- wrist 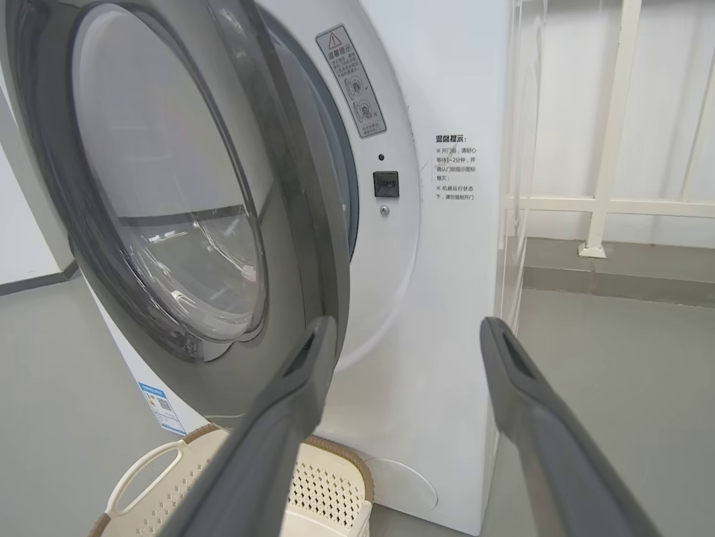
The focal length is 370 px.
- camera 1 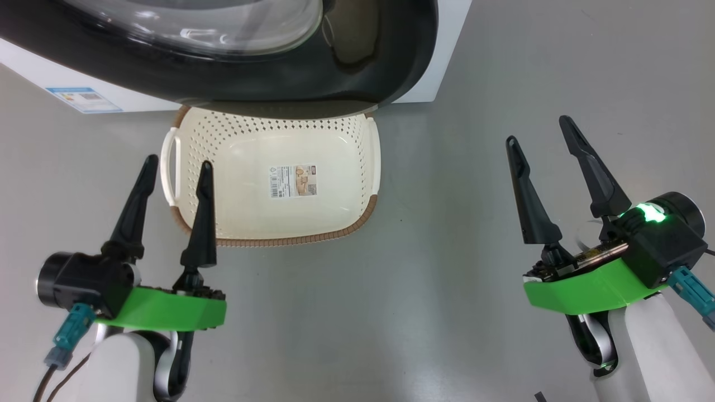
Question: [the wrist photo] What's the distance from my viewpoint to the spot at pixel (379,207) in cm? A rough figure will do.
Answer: 34cm.

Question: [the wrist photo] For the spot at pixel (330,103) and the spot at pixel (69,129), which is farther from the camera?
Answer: The spot at pixel (69,129).

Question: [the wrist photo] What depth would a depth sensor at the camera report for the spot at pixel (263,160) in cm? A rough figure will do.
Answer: 18cm.

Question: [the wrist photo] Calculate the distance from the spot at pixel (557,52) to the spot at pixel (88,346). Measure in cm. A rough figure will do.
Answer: 162cm.

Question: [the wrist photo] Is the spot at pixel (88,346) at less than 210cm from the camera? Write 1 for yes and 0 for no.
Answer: 1

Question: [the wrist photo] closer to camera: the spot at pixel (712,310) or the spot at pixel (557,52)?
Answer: The spot at pixel (712,310).

